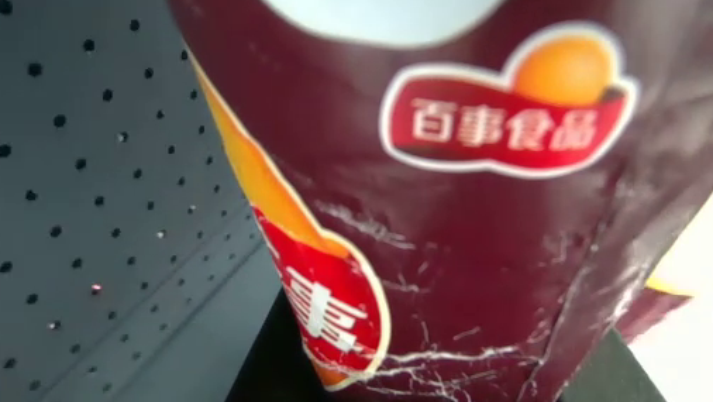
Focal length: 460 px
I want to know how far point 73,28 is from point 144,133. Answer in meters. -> Around 0.063 m.
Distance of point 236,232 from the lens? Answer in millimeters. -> Around 361 mm.
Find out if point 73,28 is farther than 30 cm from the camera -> No.
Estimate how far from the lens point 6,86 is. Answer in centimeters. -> Around 18.1 cm.
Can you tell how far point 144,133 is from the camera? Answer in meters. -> Around 0.248 m.
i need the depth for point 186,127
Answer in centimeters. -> Around 27.3 cm.
